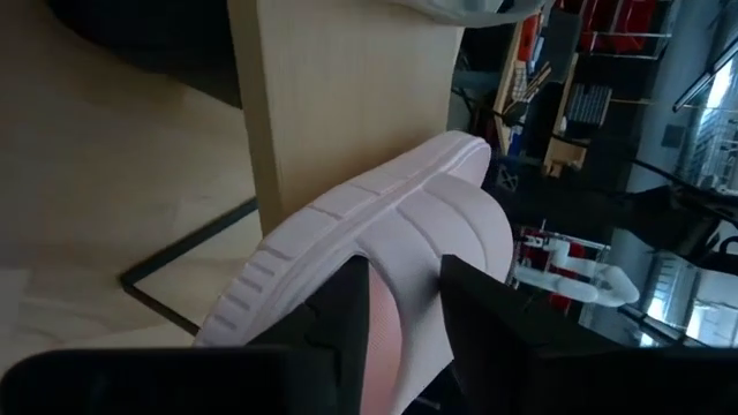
How far is the spot at (322,387) from me, looking through this camera, in mm? A rough figure will do. Number only.
51

Report the depth value at the spot at (676,280). (in mm) A rough figure will do. Number only.
3560

Which is at less depth: the spot at (283,53) or the spot at (632,143)?
spot at (283,53)

Is it the spot at (367,323) or the spot at (712,217) that's farther from the camera?
spot at (712,217)

Give me the range from the camera to the spot at (238,38). (in mm) A rough figure will do. Number only.
108

